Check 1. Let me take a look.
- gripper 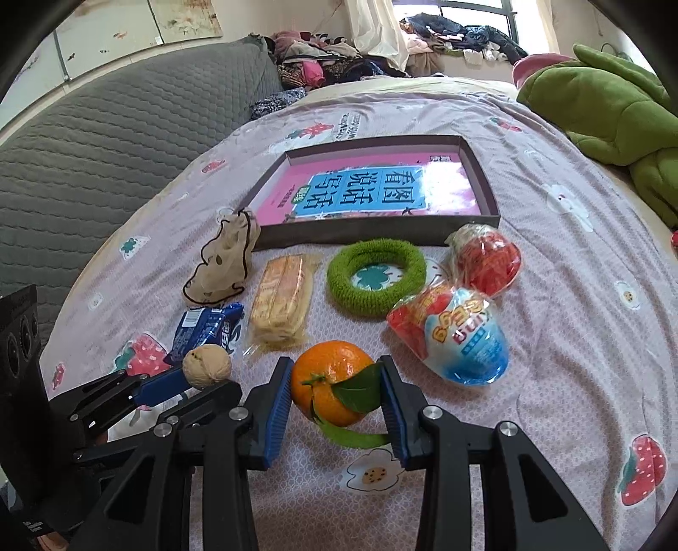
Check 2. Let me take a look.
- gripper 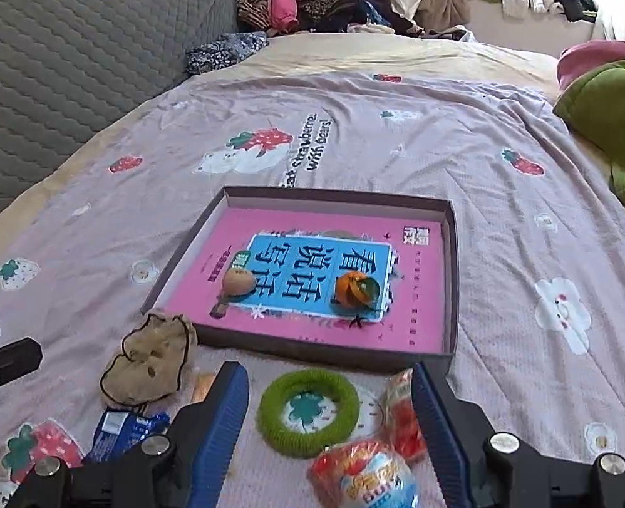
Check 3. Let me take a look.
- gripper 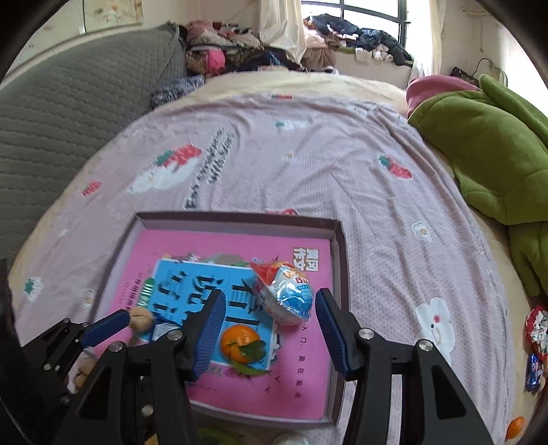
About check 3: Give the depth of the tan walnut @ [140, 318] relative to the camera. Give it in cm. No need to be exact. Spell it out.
Nineteen centimetres
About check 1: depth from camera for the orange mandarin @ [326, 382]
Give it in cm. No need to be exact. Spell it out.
Ten centimetres
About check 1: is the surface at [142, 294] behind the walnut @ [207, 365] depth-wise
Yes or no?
Yes
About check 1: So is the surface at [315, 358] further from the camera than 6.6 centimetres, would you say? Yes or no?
Yes
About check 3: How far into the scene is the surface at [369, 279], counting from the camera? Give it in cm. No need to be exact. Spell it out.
Twenty-two centimetres
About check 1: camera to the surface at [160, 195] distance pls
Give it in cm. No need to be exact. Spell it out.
Fifty-nine centimetres
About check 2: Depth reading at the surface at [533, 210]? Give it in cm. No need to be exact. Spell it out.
Forty-six centimetres
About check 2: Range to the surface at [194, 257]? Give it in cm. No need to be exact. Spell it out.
Forty-five centimetres
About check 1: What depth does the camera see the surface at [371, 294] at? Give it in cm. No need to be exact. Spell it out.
Eighteen centimetres
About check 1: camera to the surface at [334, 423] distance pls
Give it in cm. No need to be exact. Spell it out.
Nine centimetres
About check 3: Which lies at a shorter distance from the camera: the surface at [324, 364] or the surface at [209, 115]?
The surface at [324, 364]
